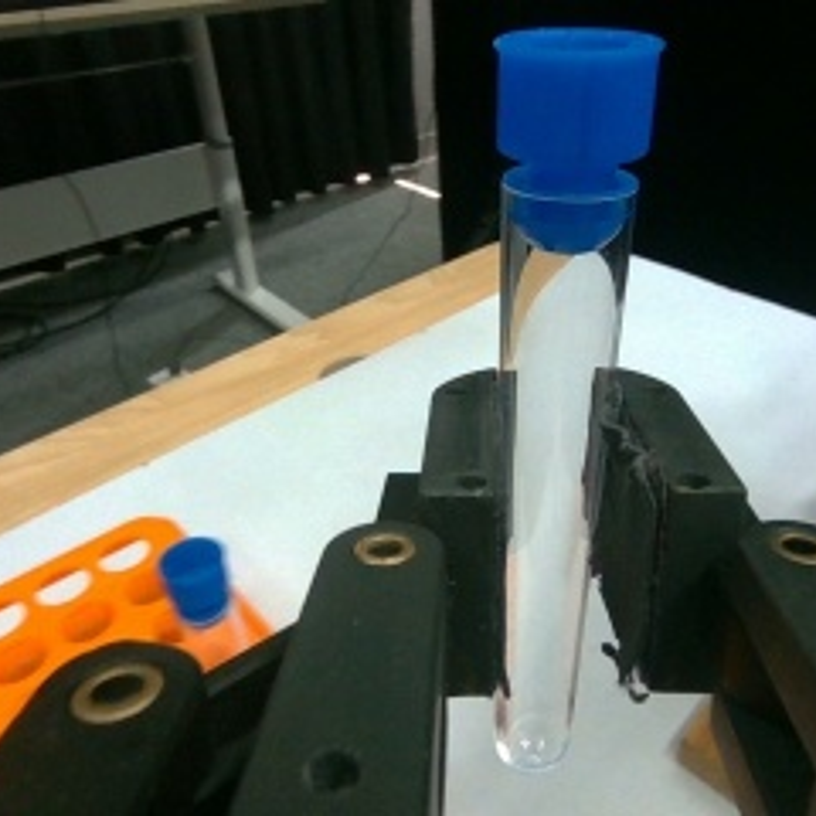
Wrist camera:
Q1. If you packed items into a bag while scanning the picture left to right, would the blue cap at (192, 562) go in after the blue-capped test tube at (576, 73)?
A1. No.

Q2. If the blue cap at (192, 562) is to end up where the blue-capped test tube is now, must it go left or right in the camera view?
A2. Right.

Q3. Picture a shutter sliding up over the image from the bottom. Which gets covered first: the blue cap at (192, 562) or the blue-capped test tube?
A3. The blue cap.

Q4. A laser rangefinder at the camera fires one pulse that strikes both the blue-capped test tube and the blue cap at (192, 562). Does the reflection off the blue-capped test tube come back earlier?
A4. Yes.

